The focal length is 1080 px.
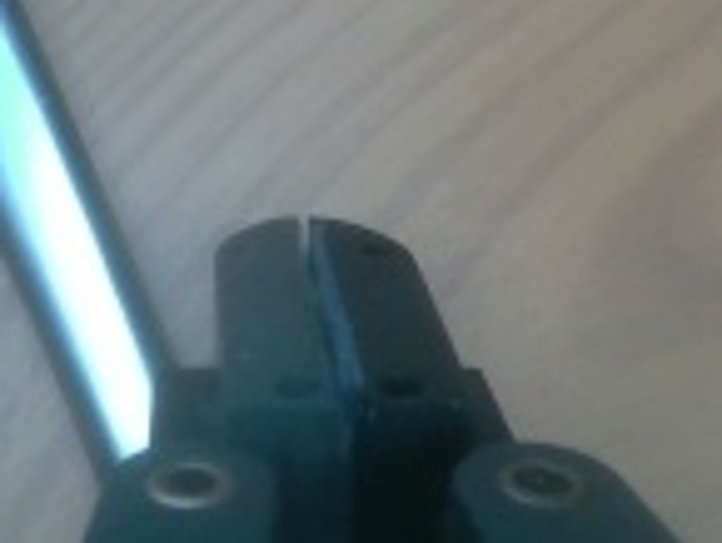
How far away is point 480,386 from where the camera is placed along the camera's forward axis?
0.084 m

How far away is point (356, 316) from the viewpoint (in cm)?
8.6

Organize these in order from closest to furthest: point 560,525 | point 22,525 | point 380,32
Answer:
point 560,525
point 22,525
point 380,32

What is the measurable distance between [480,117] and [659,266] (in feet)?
0.084

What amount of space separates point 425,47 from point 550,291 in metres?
0.031

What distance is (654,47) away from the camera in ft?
0.434

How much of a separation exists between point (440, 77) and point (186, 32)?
0.097 ft

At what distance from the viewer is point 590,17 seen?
132mm

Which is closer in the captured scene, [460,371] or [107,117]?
[460,371]

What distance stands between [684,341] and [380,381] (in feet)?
0.179

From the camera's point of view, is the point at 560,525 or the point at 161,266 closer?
the point at 560,525

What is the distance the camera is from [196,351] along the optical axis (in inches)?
3.80

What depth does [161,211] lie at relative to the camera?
0.383 ft

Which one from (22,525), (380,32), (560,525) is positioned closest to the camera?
(560,525)

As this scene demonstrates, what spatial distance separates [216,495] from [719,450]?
0.070 metres

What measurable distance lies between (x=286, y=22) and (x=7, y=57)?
3.2 cm

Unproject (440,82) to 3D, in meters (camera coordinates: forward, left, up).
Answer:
(0.126, -0.009, 0.022)

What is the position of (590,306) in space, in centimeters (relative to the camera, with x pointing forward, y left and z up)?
(12.3, -2.4, -0.4)

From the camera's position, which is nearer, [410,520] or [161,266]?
[410,520]

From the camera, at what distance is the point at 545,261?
123 millimetres

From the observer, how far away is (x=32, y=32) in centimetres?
11.8

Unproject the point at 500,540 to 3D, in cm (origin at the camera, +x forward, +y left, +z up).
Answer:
(6.7, -0.8, -1.6)

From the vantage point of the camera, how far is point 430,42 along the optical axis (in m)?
0.128
